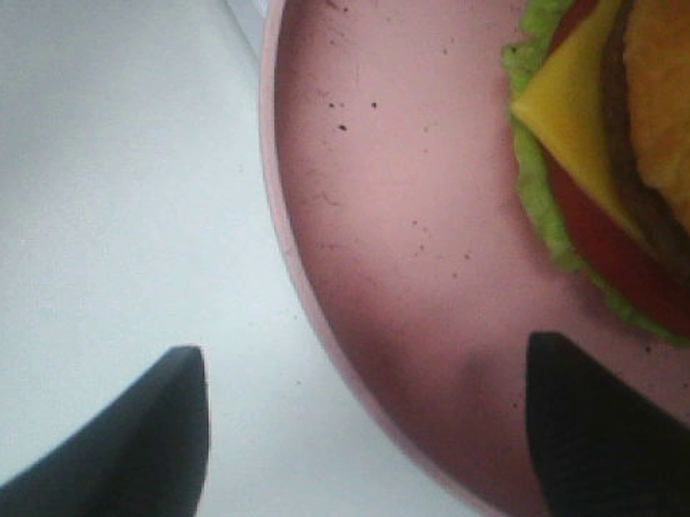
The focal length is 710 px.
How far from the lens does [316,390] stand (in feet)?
0.748

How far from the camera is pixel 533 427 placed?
120mm

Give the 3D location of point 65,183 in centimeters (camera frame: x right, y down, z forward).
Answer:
(-8.3, -2.2, 21.3)

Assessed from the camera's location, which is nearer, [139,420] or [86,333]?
[139,420]

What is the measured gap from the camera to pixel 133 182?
218 millimetres

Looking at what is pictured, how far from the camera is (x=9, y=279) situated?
8.26 inches

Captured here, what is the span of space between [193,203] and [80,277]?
39 mm

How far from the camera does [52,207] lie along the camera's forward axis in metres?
0.213

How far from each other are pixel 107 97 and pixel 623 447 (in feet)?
0.597

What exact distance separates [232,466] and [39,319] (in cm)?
7.1

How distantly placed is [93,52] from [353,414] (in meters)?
0.138

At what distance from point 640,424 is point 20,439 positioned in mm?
178

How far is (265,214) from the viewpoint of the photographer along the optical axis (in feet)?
0.741

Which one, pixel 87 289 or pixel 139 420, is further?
pixel 87 289

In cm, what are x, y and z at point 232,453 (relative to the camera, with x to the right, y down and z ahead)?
(-3.4, 5.8, 22.2)

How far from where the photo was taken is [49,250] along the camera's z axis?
21.2 centimetres

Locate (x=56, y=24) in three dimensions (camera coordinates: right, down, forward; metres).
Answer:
(-0.087, -0.070, 0.214)

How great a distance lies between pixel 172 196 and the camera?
220 mm

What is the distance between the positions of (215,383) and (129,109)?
0.088 metres

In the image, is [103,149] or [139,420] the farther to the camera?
[103,149]

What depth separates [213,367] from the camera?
22.2cm
